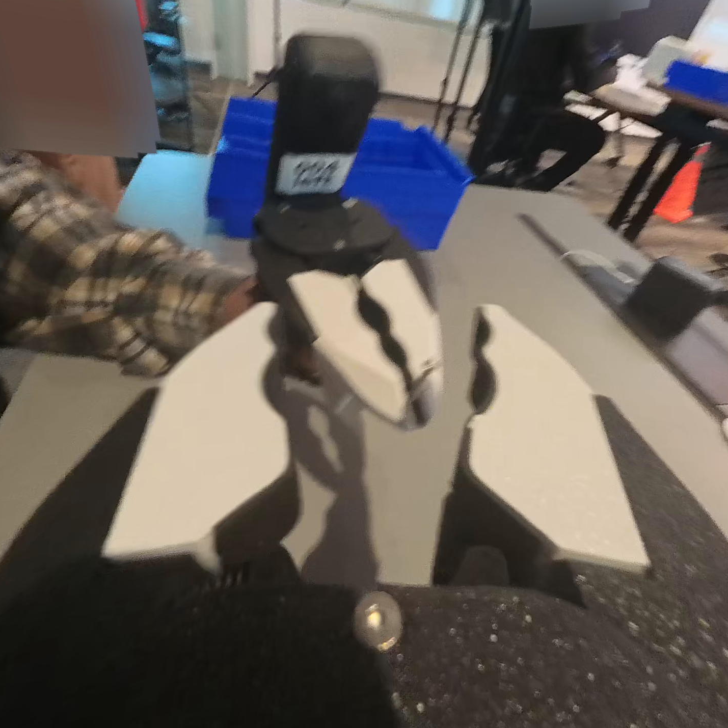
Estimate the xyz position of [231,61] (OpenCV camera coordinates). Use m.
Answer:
(-1.278, -2.945, 3.835)

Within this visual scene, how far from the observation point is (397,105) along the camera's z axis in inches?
170.17

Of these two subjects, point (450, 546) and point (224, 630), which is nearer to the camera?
point (224, 630)

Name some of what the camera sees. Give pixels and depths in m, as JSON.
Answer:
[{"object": "screw", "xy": [429, 369], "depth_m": 0.178}, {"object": "black box", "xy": [675, 297], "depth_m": 0.478}]

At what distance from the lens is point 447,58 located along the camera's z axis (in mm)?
4325

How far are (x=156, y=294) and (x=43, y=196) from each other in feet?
0.465

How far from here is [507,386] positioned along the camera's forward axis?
0.091 meters

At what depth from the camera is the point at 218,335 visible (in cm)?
10.8

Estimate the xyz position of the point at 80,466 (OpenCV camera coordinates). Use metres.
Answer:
(-0.049, 0.017, 0.075)

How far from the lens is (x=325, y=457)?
293 mm

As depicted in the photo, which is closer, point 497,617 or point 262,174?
point 497,617

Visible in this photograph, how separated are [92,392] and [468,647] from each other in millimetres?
327

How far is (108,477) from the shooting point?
2.88 inches

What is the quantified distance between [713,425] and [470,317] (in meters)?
0.247

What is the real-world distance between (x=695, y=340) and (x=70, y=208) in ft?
2.162

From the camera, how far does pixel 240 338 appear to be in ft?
0.351

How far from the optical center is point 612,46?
3464 millimetres
